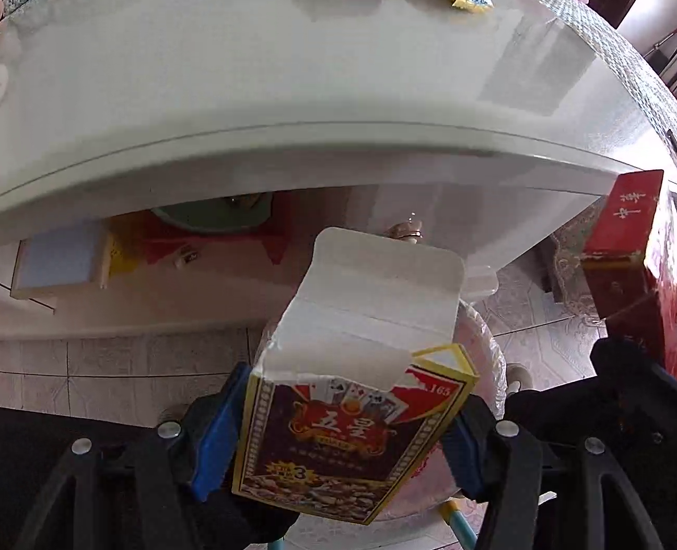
Checking: how far is the bag-lined bin at (486, 350) from my camera right now? No need to be exact.
30cm

Locate a playing-card box with one point.
(347, 434)

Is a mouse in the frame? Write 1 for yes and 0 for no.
0

